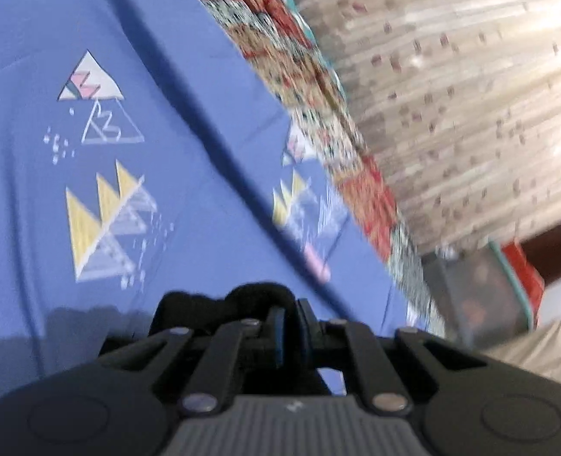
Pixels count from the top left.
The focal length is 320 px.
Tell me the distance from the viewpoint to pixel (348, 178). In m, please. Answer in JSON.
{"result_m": 0.719}
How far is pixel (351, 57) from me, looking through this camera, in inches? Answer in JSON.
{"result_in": 43.5}
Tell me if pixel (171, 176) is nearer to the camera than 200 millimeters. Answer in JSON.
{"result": false}
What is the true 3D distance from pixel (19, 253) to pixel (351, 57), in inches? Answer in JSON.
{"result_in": 48.7}
